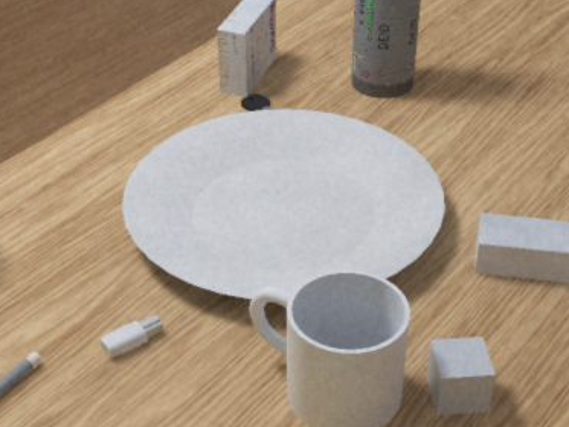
**Please report the distance between the lens and the box at (247, 43). (Unit: centimetres) Format: JSON**
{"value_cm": 98.7}

**whats closer to the camera the spot at pixel (376, 282) or the bottle at (388, 0)
Format: JSON**
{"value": "spot at pixel (376, 282)"}

**Given the spot at pixel (315, 250) and the spot at pixel (365, 357), return the one farther from the camera. Format: JSON**
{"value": "spot at pixel (315, 250)"}

**please estimate depth for the spot at pixel (35, 43)
(Unit: centimetres) Format: JSON**
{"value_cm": 281.2}

**From this vantage point, how far off is the spot at pixel (554, 75) (centimetres)? Format: JSON**
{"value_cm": 104.9}

**Work out how much farther the spot at pixel (223, 99) lies from the camera than the spot at pixel (257, 206) does. (Unit: centimetres) Format: JSON**
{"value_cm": 14.7}

**Tell me how far it is between the bottle at (388, 0) and the box at (247, 43). (Unit: centimetres) Format: JSON**
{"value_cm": 14.0}

